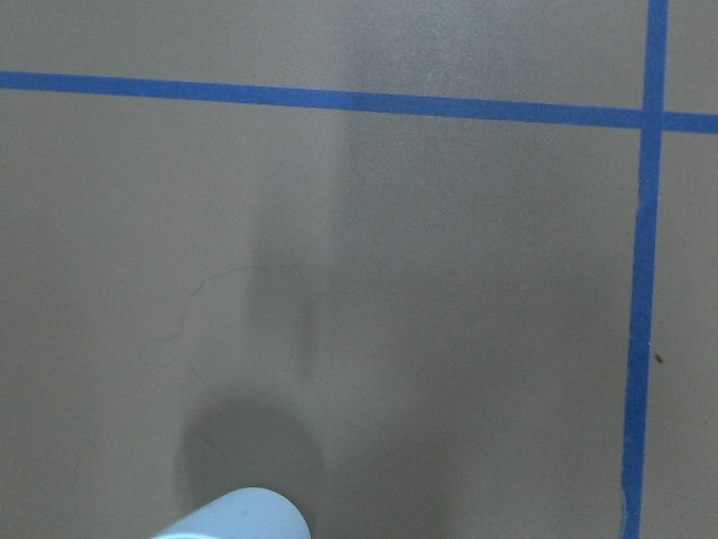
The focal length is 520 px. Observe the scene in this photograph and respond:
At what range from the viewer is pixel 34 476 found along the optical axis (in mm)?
271

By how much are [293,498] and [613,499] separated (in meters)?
0.156

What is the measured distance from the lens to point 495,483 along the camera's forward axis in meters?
0.254

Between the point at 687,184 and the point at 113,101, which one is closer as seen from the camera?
the point at 687,184

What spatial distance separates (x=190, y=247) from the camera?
275mm

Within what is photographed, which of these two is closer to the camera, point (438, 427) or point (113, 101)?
point (438, 427)

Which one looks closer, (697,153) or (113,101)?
(697,153)

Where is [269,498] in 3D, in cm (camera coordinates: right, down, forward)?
(-4.2, 10.8, 24.3)

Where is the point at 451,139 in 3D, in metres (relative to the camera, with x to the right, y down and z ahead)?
(0.048, -0.067, 0.270)

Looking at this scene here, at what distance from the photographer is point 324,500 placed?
259mm

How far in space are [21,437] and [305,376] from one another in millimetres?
156

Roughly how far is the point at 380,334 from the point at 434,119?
0.115 meters

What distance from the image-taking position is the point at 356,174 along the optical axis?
27.2cm

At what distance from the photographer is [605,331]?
256 mm

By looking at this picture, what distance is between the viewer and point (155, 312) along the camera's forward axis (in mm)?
274

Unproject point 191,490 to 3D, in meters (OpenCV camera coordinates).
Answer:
(-0.086, 0.114, 0.264)

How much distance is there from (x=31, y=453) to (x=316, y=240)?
0.616 ft

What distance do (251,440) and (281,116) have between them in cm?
17.1

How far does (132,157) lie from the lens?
0.282 metres

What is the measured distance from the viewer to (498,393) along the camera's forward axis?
258 mm

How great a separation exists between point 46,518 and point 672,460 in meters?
0.318
